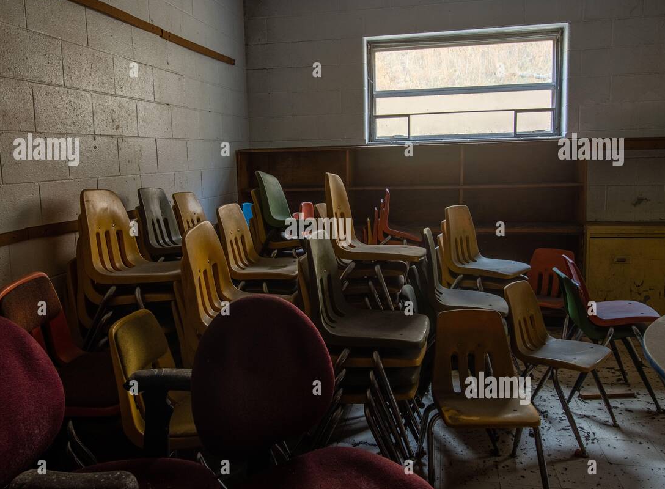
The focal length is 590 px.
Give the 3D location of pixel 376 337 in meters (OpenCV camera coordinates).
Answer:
(0.16, 0.34, 2.15)

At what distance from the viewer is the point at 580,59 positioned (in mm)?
5076

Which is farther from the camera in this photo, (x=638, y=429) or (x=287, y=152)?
(x=287, y=152)

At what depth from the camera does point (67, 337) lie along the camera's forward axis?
2.28m

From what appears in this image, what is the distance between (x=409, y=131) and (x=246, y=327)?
443cm

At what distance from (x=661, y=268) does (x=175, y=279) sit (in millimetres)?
3903

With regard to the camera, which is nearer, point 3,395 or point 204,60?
point 3,395

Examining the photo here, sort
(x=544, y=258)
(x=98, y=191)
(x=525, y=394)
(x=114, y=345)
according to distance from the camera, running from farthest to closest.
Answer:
1. (x=544, y=258)
2. (x=98, y=191)
3. (x=525, y=394)
4. (x=114, y=345)

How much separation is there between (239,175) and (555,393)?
3.35 m

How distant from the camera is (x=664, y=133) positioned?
16.4 ft

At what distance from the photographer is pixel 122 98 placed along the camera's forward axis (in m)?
3.43

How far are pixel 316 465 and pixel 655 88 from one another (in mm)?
4874

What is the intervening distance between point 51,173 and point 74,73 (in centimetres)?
56

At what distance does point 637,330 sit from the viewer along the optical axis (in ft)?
9.82

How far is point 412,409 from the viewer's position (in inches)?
113

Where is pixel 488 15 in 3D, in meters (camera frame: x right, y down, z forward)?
(1.35, -1.98, 5.19)

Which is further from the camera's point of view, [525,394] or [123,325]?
[525,394]

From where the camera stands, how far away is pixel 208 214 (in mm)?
4757

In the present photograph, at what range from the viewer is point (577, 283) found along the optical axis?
10.4 feet

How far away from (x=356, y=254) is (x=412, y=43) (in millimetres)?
3150

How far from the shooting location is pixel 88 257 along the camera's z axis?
263 cm

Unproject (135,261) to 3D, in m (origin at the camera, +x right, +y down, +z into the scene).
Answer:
(-1.00, 0.09, 2.95)

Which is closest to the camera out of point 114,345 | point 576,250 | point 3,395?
point 3,395
